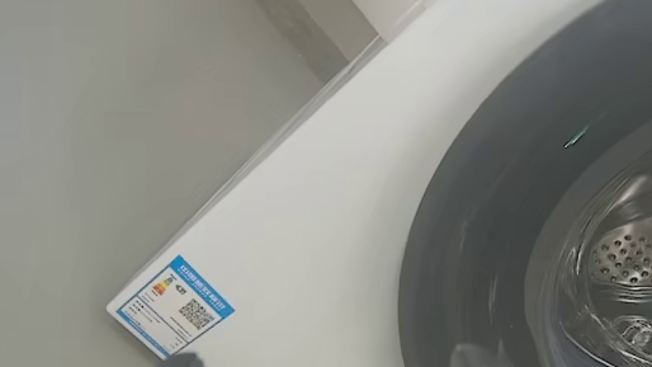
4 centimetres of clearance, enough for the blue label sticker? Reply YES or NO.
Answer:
NO.
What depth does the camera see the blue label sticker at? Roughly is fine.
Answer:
Looks like 52 centimetres.
